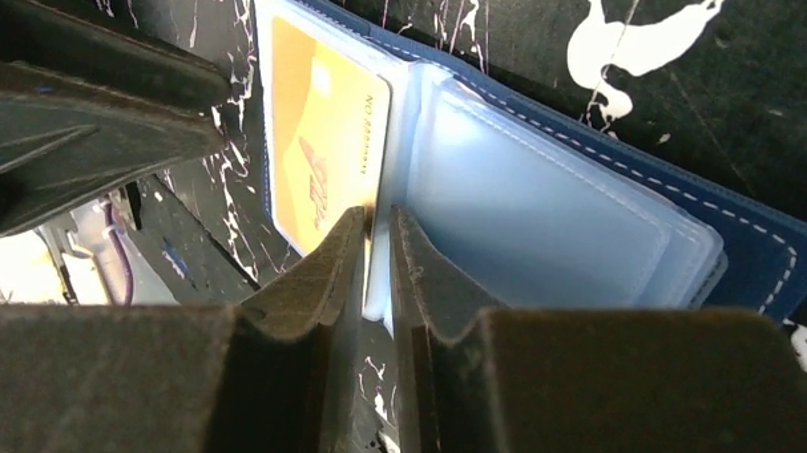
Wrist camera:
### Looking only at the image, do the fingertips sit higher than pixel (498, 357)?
Yes.

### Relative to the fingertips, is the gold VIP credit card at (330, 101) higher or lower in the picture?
Higher.

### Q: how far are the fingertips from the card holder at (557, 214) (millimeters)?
61

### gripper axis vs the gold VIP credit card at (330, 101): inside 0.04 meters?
Yes.

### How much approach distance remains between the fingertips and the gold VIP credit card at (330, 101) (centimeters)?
2.3

